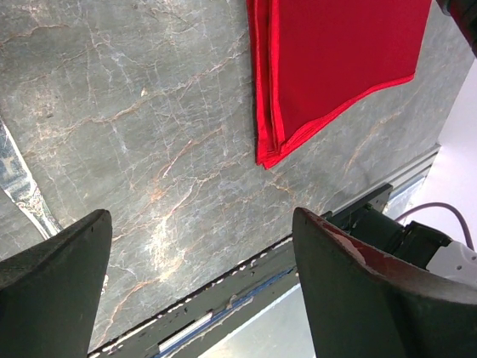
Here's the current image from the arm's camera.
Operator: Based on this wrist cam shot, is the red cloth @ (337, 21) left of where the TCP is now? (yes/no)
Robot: no
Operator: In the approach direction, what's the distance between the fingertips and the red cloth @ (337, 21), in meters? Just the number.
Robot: 0.203
